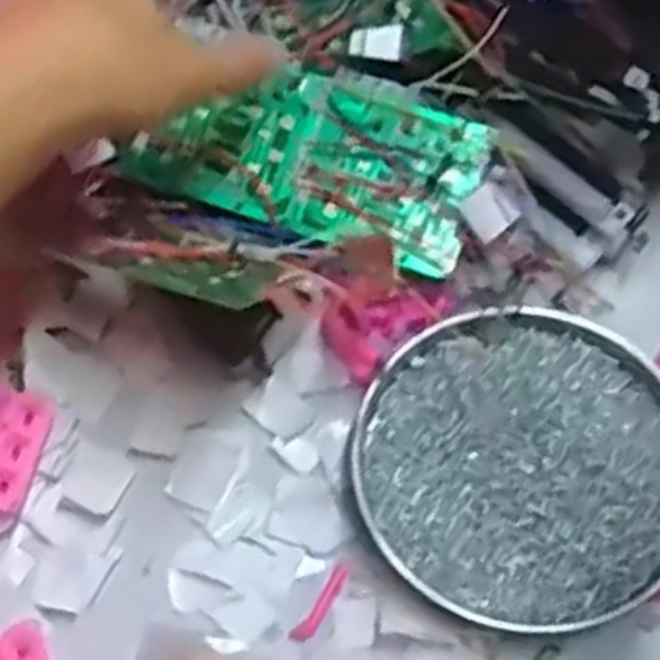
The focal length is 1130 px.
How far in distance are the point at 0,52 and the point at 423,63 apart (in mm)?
207

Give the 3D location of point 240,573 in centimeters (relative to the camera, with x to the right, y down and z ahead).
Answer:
(-3.6, 9.7, 44.3)

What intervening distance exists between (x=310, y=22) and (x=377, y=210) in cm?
9.4

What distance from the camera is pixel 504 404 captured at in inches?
18.07

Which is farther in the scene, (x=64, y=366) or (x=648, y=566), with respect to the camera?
(x=64, y=366)

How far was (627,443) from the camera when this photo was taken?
0.451 meters

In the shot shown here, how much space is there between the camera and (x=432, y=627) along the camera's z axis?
1.425 feet

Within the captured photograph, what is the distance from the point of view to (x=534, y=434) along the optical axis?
1.483 feet

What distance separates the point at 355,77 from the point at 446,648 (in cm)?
24.3

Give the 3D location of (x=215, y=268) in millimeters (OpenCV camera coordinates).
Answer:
(-44, -23, 436)

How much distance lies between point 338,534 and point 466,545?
2.05 inches

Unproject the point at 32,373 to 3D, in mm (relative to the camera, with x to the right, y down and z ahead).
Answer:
(-128, 19, 480)

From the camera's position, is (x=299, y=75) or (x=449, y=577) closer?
(x=449, y=577)

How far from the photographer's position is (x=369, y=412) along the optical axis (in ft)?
1.509

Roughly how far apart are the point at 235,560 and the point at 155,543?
0.034 metres

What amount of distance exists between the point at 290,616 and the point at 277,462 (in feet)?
0.217

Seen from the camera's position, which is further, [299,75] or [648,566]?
[299,75]

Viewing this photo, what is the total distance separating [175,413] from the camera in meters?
0.479

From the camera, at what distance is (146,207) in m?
0.475

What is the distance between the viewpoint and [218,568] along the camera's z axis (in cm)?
44.3

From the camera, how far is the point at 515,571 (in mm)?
435
